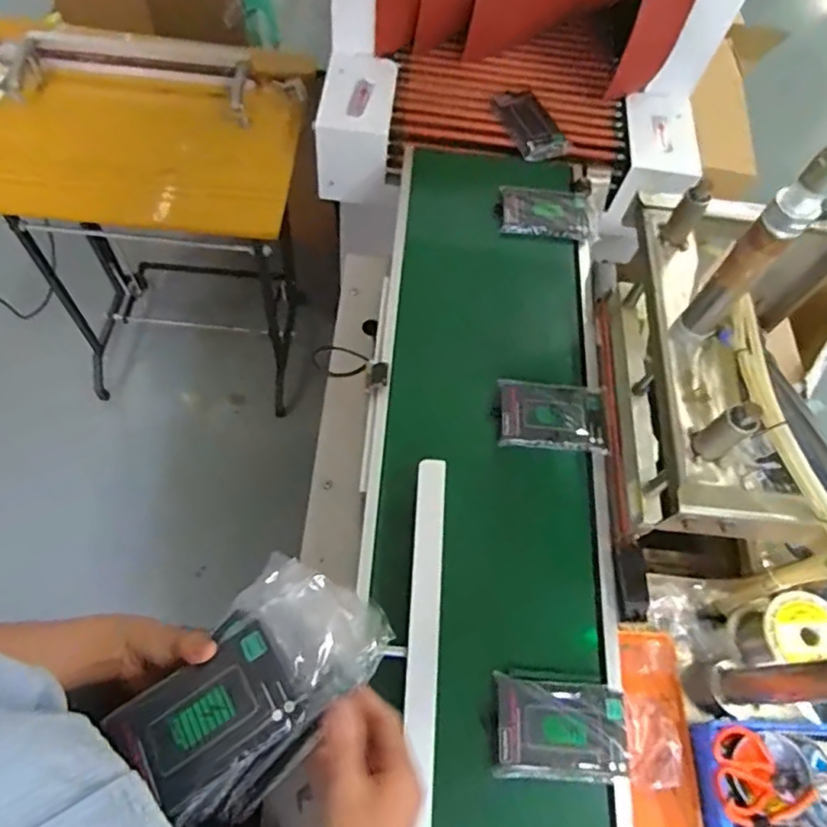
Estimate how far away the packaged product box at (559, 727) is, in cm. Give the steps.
Edge pixels: (494, 726), (625, 726)
True size ≈ 13.7 cm
Size in the image = 625 − 494 = 131 px
Focal length ≈ 610 px
Distance = focal length × true size / size in the image = 610 × 13.7 / 131 = 63.8 cm
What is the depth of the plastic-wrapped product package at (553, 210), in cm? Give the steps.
Edge pixels: (496, 209), (598, 220)
True size ≈ 16.2 cm
Size in the image = √((598 − 496)² + (220 − 209)²) = 103 px
Distance = focal length × true size / size in the image = 610 × 16.2 / 103 = 95.9 cm
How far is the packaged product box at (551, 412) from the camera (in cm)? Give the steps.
Edge pixels: (497, 412), (603, 419)
True size ≈ 14.0 cm
Size in the image = √((603 − 497)² + (419 − 412)²) = 106 px
Distance = focal length × true size / size in the image = 610 × 14.0 / 106 = 80.6 cm
